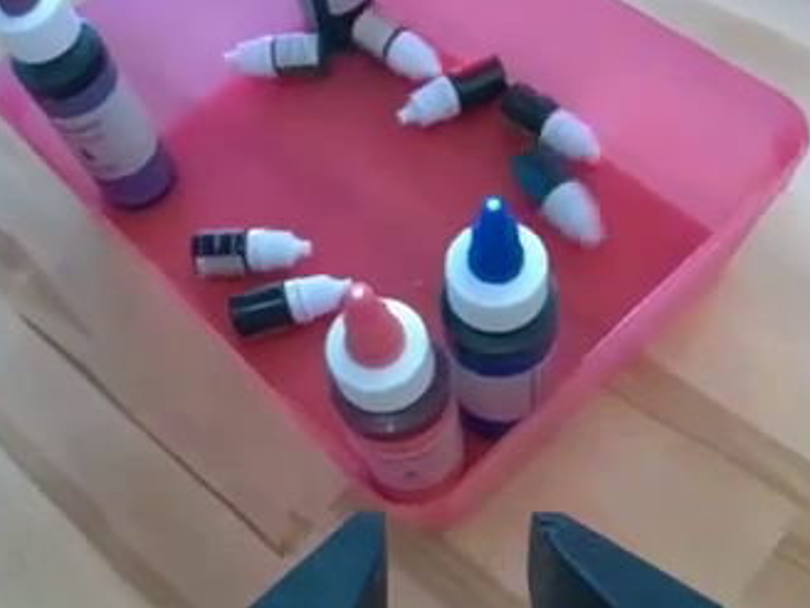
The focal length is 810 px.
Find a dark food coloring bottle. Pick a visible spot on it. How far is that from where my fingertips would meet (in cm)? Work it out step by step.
Where the fingertips would meet: at (478, 558), depth ≈ 10.9 cm
Dark food coloring bottle: at (65, 67), depth ≈ 29.2 cm
Forward = object depth − fingertip depth = 29.2 − 10.9 = 18.3 cm
Right of the fingertips ≈ -13.2 cm
Down from the fingertips ≈ -14.6 cm
Total distance = √(forward² + right² + down²) = √(18.3² + (-13.2)² + (-14.6)²) = 26.9 cm
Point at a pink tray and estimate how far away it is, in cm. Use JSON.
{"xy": [295, 152], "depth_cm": 36.3}
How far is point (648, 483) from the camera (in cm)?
28.5
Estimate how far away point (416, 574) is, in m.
0.28
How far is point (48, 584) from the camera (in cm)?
30.1
